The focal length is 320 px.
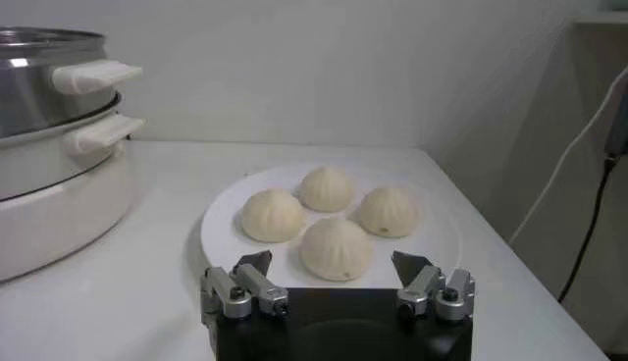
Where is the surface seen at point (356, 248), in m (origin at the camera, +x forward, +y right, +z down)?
(0.335, 0.041, 0.070)

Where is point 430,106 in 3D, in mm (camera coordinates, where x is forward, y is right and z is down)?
(685, 241, -161)

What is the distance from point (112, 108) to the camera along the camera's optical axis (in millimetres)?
377

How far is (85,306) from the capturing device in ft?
0.997

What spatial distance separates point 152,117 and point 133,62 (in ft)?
0.356

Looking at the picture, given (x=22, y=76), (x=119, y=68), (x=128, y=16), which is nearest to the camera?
(x=22, y=76)

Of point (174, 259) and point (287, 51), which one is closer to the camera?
point (174, 259)

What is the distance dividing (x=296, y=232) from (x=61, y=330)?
244 millimetres

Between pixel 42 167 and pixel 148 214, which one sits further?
pixel 148 214

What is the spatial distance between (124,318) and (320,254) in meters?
0.194

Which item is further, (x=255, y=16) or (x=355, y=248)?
(x=255, y=16)

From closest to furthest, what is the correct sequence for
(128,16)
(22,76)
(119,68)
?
(22,76) < (119,68) < (128,16)

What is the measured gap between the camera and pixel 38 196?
1.017 feet

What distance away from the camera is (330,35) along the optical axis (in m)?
0.609

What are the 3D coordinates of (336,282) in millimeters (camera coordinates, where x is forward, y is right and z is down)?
(341, 20, 106)

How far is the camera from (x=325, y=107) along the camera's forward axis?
673 millimetres

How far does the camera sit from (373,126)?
69.9cm

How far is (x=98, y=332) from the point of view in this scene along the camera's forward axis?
0.925ft

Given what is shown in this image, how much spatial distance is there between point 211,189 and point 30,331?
0.275 m

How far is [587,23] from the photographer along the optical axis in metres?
0.599

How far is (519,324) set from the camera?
315 millimetres

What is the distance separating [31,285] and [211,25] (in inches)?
19.05

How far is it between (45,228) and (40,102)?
125 millimetres
